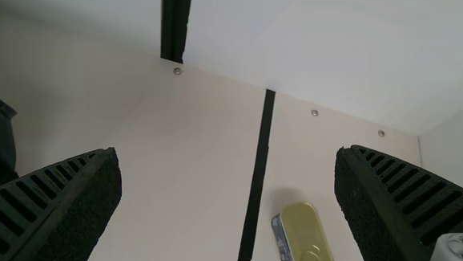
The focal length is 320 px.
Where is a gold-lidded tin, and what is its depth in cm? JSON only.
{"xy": [307, 239], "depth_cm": 41.9}
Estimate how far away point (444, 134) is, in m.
0.565
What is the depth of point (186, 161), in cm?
47.2
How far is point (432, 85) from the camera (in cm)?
50.7
